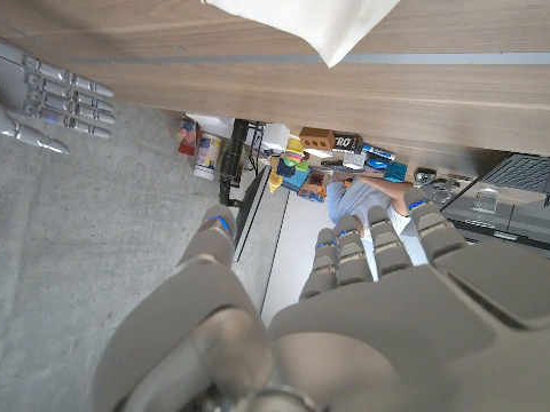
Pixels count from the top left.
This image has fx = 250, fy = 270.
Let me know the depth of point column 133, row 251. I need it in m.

Approximately 1.161 m.

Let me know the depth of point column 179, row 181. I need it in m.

Approximately 1.326 m.

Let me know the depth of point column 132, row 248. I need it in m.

Approximately 1.154 m.

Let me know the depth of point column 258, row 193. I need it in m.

Approximately 1.029 m.

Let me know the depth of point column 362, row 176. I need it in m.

Approximately 1.328 m.

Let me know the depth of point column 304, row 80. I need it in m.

Approximately 0.432 m.

